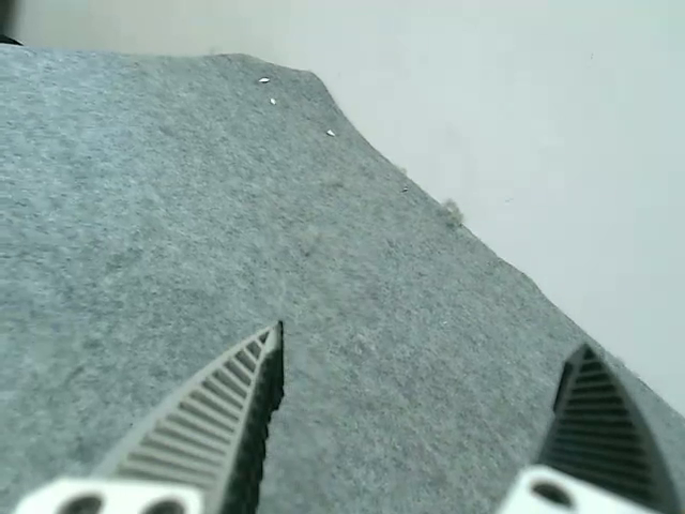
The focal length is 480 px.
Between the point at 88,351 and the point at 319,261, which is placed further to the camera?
the point at 319,261

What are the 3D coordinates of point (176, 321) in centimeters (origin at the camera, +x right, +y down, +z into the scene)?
(-7.9, 2.8, 23.2)

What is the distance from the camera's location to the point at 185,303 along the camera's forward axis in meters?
0.24

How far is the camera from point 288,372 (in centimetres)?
23.6

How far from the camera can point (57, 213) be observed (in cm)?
24.4

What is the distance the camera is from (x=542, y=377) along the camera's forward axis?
31.9 centimetres

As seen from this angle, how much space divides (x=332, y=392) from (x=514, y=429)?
111 millimetres

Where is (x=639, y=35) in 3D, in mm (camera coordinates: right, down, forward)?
(235, -179, 382)

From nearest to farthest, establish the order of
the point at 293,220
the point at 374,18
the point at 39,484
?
the point at 39,484 → the point at 293,220 → the point at 374,18

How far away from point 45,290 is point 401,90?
0.39 m

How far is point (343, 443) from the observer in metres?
0.22

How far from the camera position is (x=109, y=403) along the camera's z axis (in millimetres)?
194

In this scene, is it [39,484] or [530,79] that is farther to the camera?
[530,79]

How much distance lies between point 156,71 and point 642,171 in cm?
39.9

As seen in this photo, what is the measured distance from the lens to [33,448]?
172 mm

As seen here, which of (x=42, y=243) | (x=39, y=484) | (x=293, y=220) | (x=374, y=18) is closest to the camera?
(x=39, y=484)

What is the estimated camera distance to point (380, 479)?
0.22 meters

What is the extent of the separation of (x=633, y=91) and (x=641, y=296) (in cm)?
17.4

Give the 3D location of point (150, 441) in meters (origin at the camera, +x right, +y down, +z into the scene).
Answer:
(-0.033, 0.031, 0.085)

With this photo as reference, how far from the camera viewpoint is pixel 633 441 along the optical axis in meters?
0.09

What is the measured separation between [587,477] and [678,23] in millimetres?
417

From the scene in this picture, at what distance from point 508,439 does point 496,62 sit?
0.33m

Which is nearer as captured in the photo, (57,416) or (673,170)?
(57,416)
